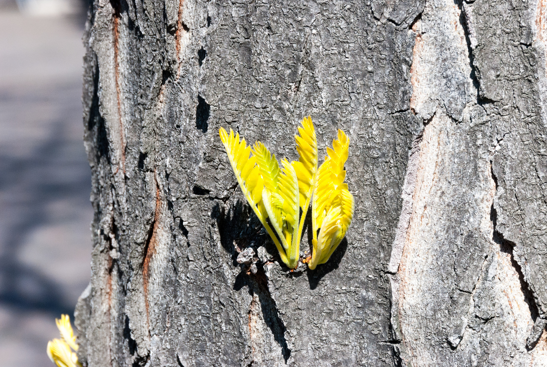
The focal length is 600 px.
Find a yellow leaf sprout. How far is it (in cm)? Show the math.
Position in the image: (295, 191)
Edges: (223, 128), (339, 243)
Size in the image = √((339 - 223)² + (243 - 128)²) = 163 px
Physical size ≈ 6.4 cm
Distance from the camera = focal length · physical size / size in the image = 600 · 6.4 / 163 = 23.6 cm
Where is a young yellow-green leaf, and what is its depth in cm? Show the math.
Position in the image: (330, 202)
Edges: (322, 262), (340, 129)
Size in the image = √((340 - 322)² + (262 - 129)²) = 134 px
Physical size ≈ 5.2 cm
Distance from the camera = focal length · physical size / size in the image = 600 · 5.2 / 134 = 23.3 cm
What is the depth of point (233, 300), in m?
0.254
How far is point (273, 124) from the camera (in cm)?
24.7
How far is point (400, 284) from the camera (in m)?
0.244
